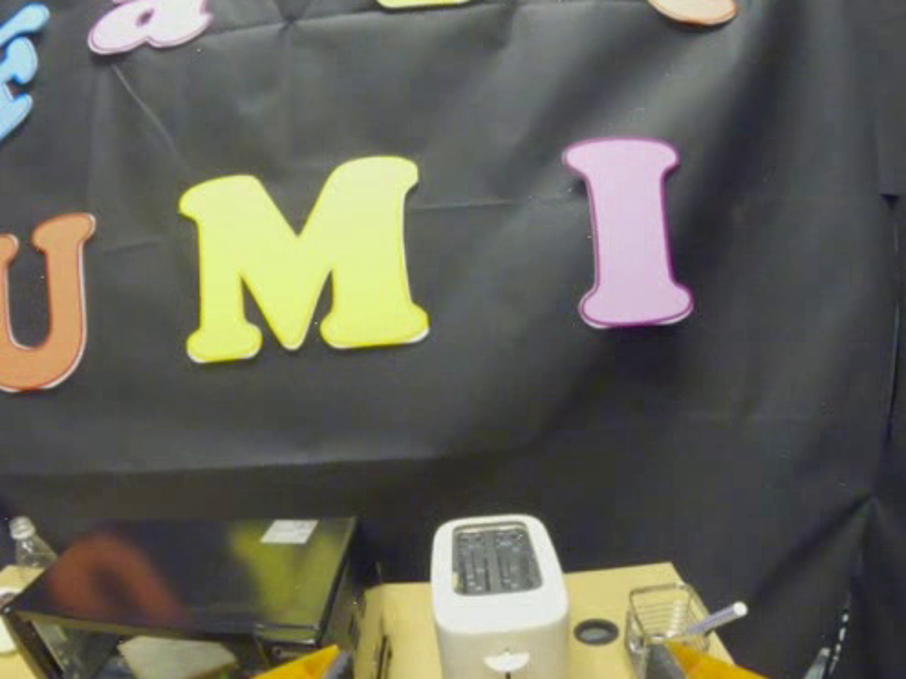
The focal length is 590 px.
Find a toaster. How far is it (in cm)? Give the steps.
Position in the image: (496, 582)
Endpoints: (435, 627), (566, 613)
Apparent size = √((566 − 435)² + (627 − 613)²) = 132 px
True size ≈ 11.4 cm
Depth = focal length × true size ÷ apparent size = 590 × 11.4 ÷ 132 = 51.0 cm
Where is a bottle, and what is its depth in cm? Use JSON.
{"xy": [33, 555], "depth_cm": 54.9}
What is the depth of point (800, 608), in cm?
90.4
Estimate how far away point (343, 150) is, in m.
0.723
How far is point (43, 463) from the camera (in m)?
0.796
